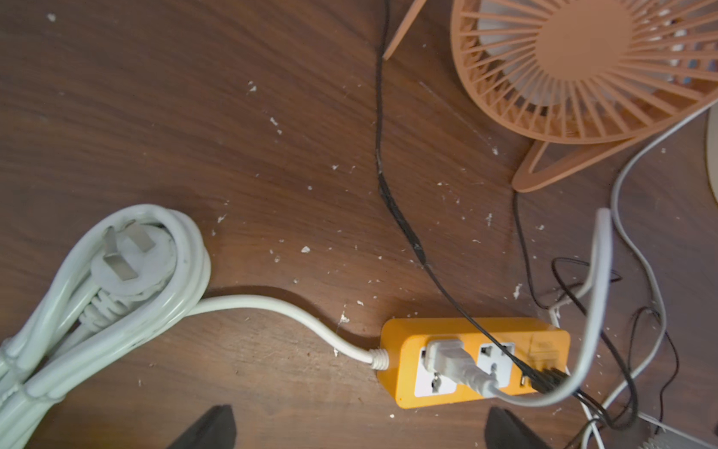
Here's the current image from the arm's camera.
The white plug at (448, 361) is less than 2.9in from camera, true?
no
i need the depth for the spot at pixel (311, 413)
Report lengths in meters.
It's roughly 0.202m from the lens.
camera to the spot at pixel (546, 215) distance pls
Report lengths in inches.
Depth: 11.4in.
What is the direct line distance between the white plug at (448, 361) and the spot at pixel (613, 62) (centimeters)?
They're about 17.3cm apart.
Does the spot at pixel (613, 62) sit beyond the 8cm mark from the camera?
yes
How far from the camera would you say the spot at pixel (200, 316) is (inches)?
I'd estimate 6.7in.
